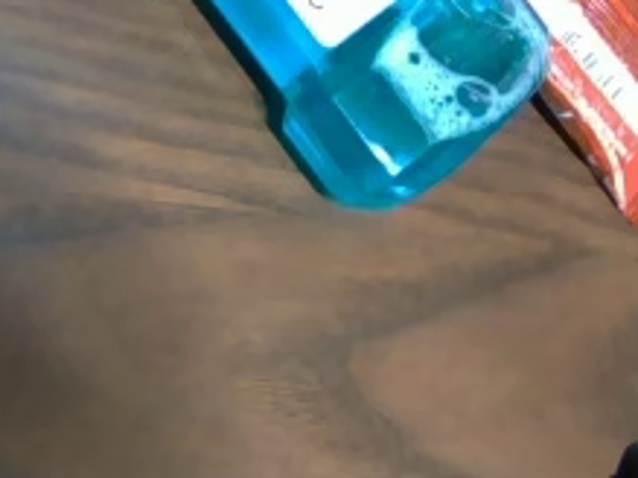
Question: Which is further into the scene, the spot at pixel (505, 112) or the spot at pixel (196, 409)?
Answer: the spot at pixel (505, 112)

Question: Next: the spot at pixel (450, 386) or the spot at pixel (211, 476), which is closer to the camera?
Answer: the spot at pixel (211, 476)

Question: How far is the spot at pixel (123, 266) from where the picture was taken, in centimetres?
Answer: 20.0 cm

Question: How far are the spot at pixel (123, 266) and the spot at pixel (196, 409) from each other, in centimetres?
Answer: 3.4 cm

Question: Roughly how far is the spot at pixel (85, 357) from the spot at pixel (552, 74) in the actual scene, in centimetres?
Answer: 15.9 cm

